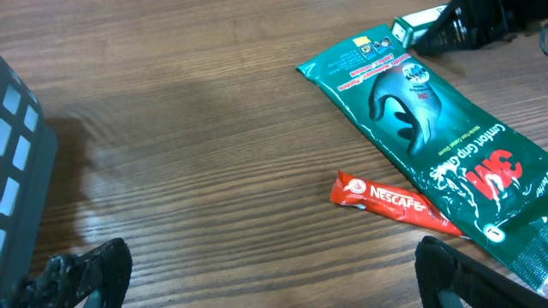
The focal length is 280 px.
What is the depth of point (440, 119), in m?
0.29
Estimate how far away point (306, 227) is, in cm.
24.1
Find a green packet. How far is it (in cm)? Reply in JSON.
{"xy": [471, 162], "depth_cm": 26.3}
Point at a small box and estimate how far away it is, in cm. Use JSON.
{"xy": [412, 25], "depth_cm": 33.2}
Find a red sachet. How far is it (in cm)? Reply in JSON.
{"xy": [385, 200], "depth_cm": 24.4}
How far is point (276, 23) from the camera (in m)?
0.38
